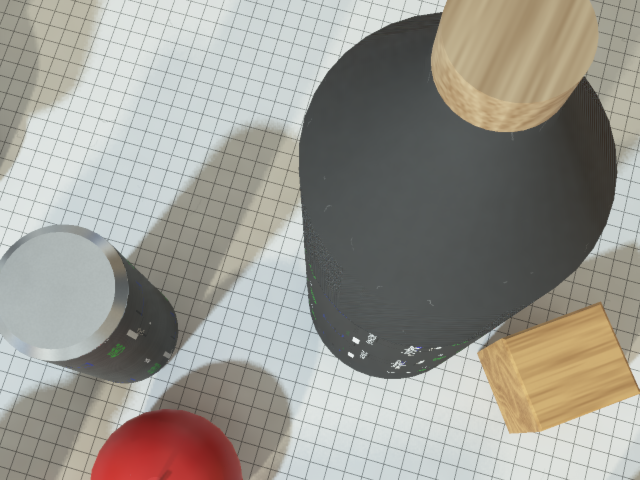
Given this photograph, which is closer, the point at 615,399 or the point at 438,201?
the point at 438,201

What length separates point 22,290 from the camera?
0.339 metres

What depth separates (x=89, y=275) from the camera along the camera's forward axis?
1.115 ft

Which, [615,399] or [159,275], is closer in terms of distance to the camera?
[615,399]

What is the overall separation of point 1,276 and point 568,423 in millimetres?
287

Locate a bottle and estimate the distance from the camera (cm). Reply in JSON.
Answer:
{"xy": [451, 178], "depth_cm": 20.1}

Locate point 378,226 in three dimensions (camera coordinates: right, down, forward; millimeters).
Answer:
(15, -3, 223)

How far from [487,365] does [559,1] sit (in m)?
0.302

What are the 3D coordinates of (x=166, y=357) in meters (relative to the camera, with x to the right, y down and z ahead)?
(-0.078, 0.059, 0.452)

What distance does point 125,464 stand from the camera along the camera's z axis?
1.293ft

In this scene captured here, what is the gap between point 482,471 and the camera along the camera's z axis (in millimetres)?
454

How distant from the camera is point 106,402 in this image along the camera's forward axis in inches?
18.16

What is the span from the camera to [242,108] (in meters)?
0.497

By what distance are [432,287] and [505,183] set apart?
0.041 m

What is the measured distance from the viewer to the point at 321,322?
15.86 inches

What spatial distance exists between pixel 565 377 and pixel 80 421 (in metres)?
0.242

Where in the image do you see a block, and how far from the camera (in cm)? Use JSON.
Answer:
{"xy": [558, 371], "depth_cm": 39.8}

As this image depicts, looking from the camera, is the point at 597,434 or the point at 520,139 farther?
the point at 597,434

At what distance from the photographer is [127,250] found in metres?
0.479
